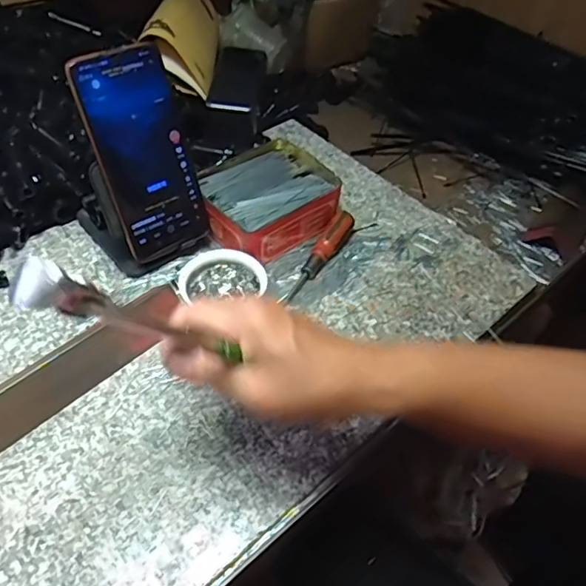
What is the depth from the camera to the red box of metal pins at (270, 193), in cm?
53.1
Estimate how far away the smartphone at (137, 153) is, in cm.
44.9
